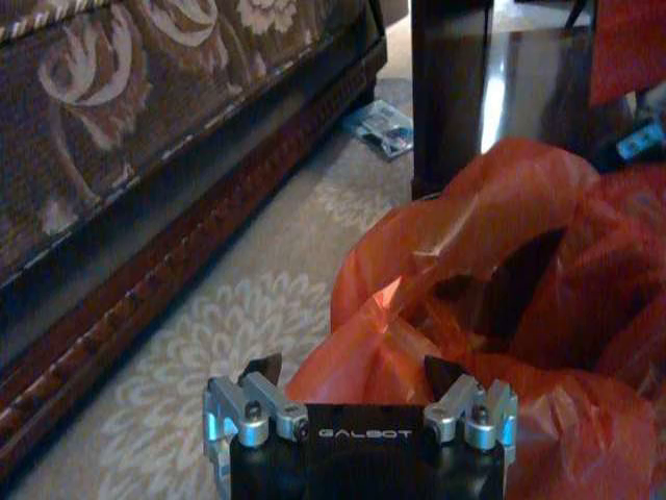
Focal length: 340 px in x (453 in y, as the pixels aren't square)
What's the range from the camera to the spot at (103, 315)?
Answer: It's 20.6 inches away.
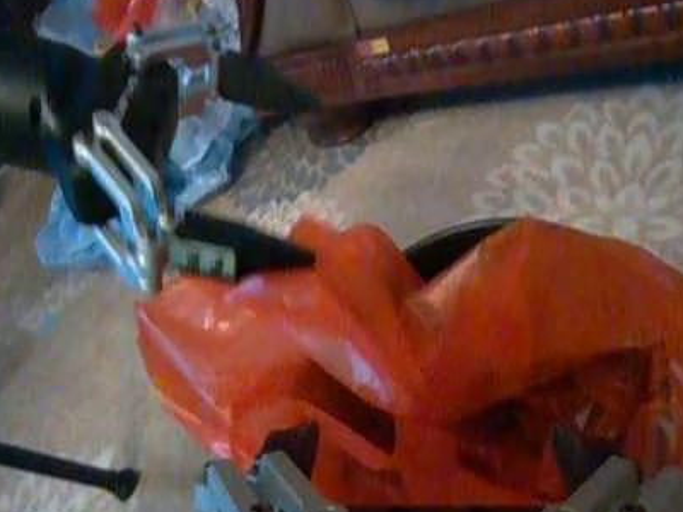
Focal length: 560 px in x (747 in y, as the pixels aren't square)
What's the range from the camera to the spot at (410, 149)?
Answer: It's 37.3 inches away.
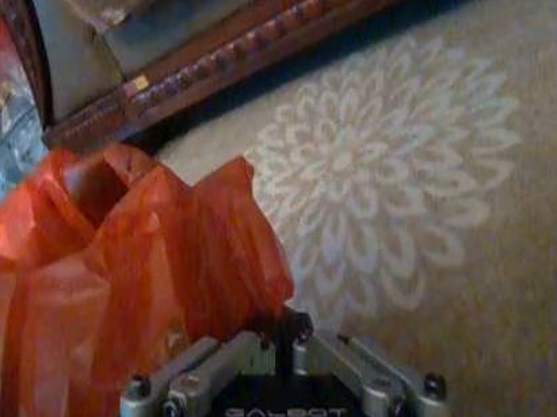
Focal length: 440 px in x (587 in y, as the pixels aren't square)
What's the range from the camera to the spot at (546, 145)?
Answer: It's 19.4 inches away.
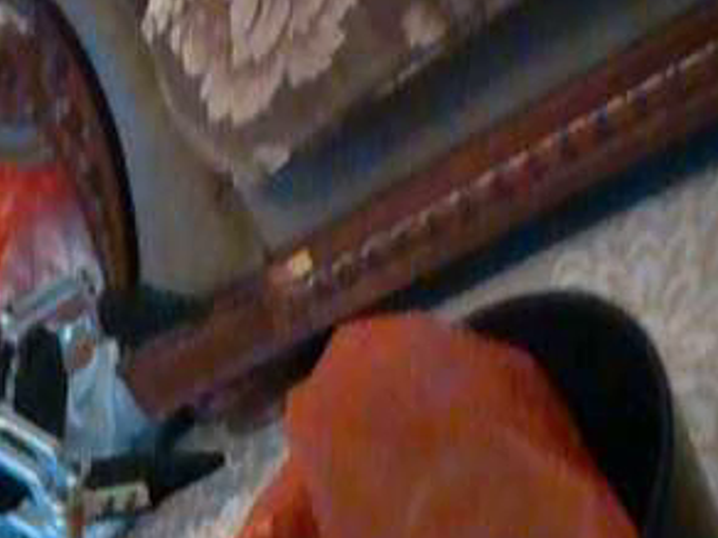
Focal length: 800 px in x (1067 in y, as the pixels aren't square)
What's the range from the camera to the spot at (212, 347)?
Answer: It's 41.0 inches away.
